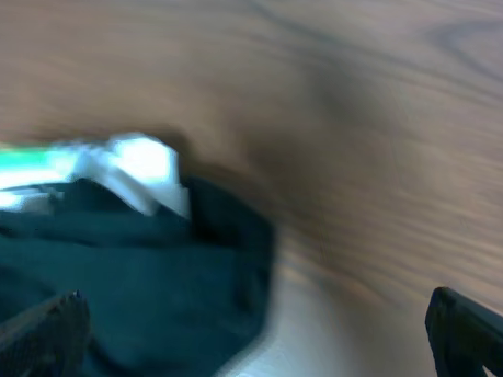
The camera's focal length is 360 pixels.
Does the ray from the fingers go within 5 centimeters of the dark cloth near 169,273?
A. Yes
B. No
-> B.
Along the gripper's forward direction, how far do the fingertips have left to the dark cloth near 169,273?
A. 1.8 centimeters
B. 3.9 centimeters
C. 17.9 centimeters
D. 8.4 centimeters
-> D.
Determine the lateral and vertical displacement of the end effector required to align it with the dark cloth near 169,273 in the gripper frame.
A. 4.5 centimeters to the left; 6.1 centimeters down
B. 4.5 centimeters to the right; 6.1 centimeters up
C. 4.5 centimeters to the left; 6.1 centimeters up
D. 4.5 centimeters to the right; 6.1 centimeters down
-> A.
